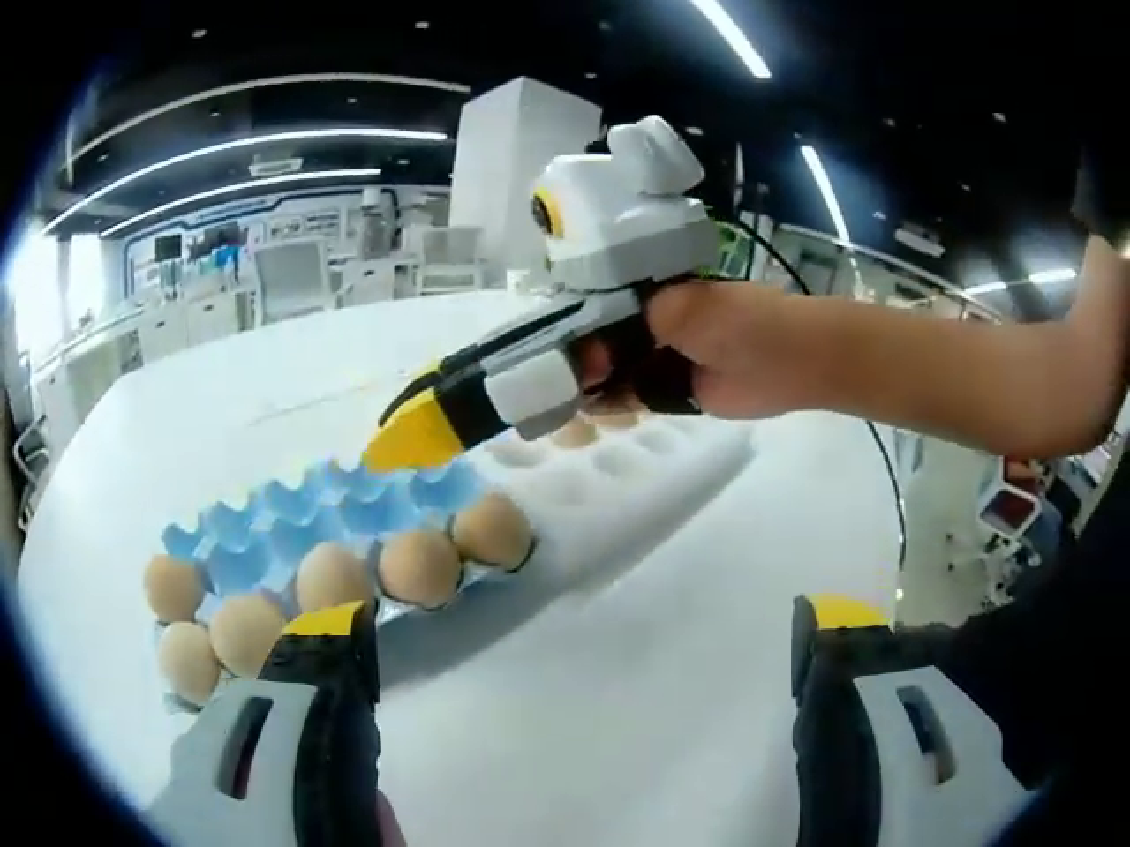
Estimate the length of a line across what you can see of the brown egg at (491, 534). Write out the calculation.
Actual size ≈ 3.9 cm
Opposite edges: (473, 505), (514, 569)
Apparent size = sqrt((514 - 473)^2 + (569 - 505)^2) = 76 px
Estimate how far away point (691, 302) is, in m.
0.144
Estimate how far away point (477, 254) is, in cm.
276.5
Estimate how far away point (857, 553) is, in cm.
24.6
